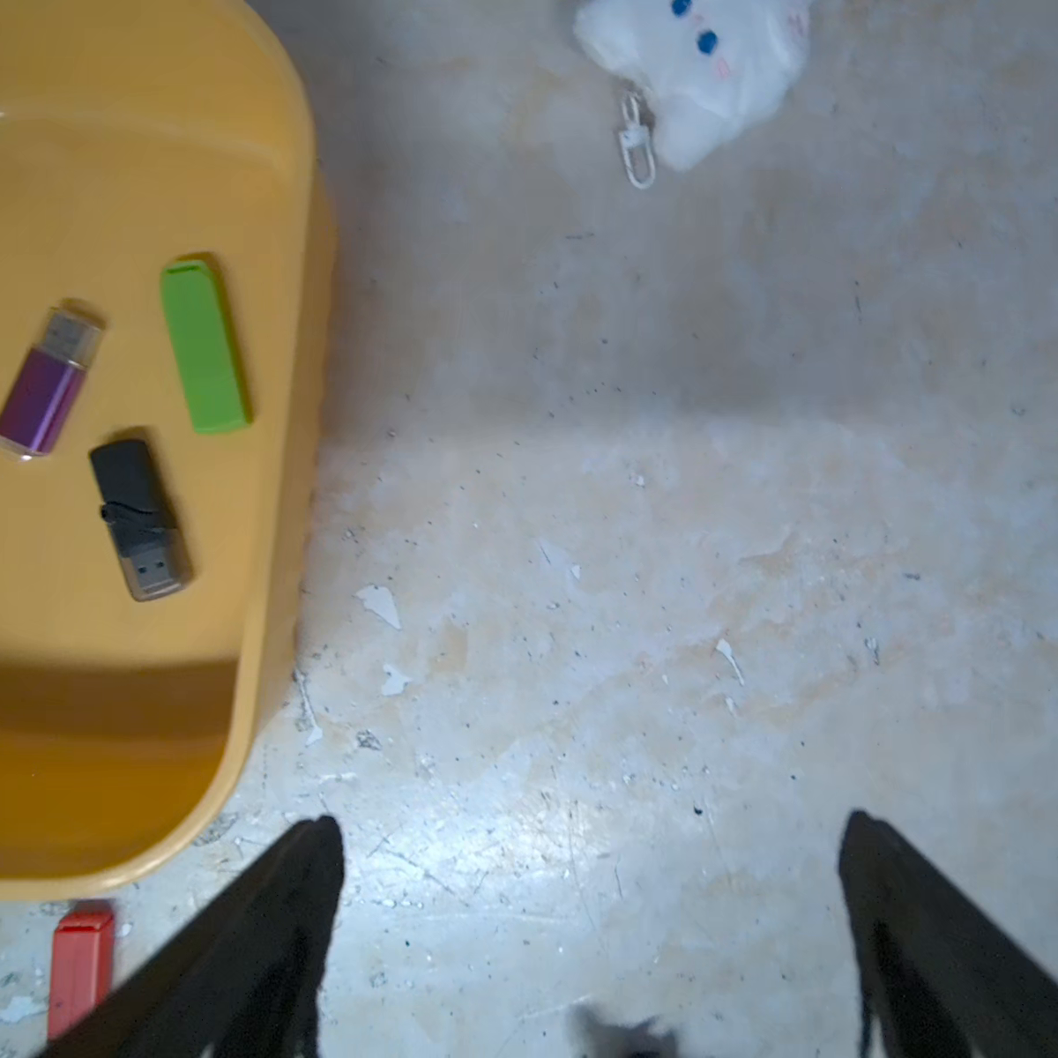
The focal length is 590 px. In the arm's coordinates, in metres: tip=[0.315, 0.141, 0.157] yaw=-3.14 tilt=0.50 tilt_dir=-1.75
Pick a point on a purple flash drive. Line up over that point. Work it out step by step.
Purple flash drive: pixel (56, 361)
Spot straight below the gripper: (531, 663)
Gap right in the image ≈ -0.174 m
Gap up in the image ≈ 0.105 m
Image right, in the arm's axes = (cos(yaw), sin(yaw)) = (cos(-3.14), sin(-3.14)) = (-1.000, -0.002)
Image up, in the arm's axes = (-sin(yaw), cos(yaw)) = (0.002, -1.000)
Move = gap right * image right + gap up * image up = -0.174 * (-1.000, -0.002) + 0.105 * (0.002, -1.000) = (0.174, -0.105) m
Target = tip + move = (0.315, 0.141) + (0.174, -0.105) = (0.489, 0.036) m
Length of the move = sqrt(0.174^2 + (-0.105)^2) = 0.203 m
Lined up before moving (within 0.02 m)? 0.203 >= 0.02, so no
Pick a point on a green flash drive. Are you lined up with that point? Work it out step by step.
Green flash drive: pixel (192, 292)
Spot straight below the gripper: (531, 663)
Gap right in the image ≈ -0.127 m
Gap up in the image ≈ 0.131 m
Image right, in the arm's axes = (cos(yaw), sin(yaw)) = (cos(-3.14), sin(-3.14)) = (-1.000, -0.002)
Image up, in the arm's axes = (-sin(yaw), cos(yaw)) = (0.002, -1.000)
Move = gap right * image right + gap up * image up = -0.127 * (-1.000, -0.002) + 0.131 * (0.002, -1.000) = (0.127, -0.131) m
Target = tip + move = (0.315, 0.141) + (0.127, -0.131) = (0.442, 0.010) m
Length of the move = sqrt(0.127^2 + (-0.131)^2) = 0.182 m
Lined up (within 0.02 m)? 0.182 >= 0.02, so no
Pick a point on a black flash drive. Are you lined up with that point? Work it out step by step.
Black flash drive: pixel (138, 519)
Spot straight below the gripper: (531, 663)
Gap right in the image ≈ -0.143 m
Gap up in the image ≈ 0.052 m
Image right, in the arm's axes = (cos(yaw), sin(yaw)) = (cos(-3.14), sin(-3.14)) = (-1.000, -0.002)
Image up, in the arm's axes = (-sin(yaw), cos(yaw)) = (0.002, -1.000)
Move = gap right * image right + gap up * image up = -0.143 * (-1.000, -0.002) + 0.052 * (0.002, -1.000) = (0.143, -0.052) m
Target = tip + move = (0.315, 0.141) + (0.143, -0.052) = (0.458, 0.089) m
Length of the move = sqrt(0.143^2 + (-0.052)^2) = 0.152 m
Lined up (within 0.02 m)? 0.152 >= 0.02, so no
